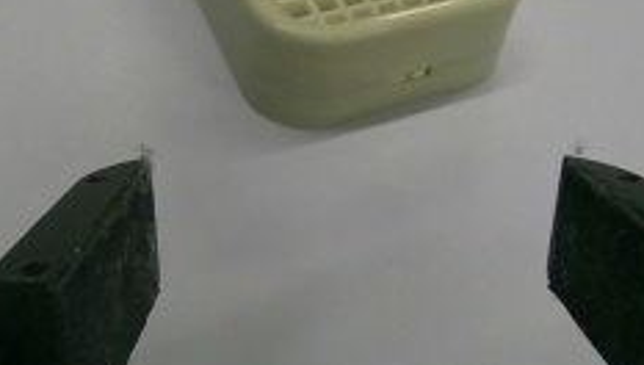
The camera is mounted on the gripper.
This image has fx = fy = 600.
Depth of pixel 590,26 from the viewer, in mm? 216 mm.
What's the spatial distance between pixel 612,222 and pixel 299,158, in mm? 93 mm.
Guess how far pixel 194,230 is from the lens. (in mm) 150 mm.
